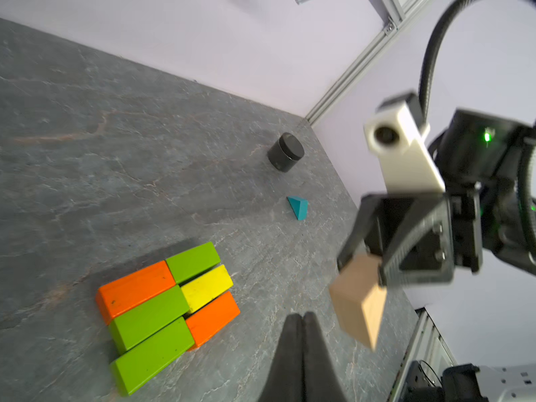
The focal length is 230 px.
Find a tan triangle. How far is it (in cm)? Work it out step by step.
Location: (359, 307)
Endpoints: (329, 293), (384, 304)
Span in the image = √((384 − 329)² + (304 − 293)²) = 56 px
Physical span ≈ 3.4 cm
Distance from the camera = focal length × physical span / span in the image = 230 × 3.4 / 56 = 14.0 cm
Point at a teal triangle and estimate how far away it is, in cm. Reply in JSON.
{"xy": [298, 206], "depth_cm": 49.6}
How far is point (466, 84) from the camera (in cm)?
60.2
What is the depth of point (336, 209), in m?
0.636
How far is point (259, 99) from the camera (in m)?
0.674
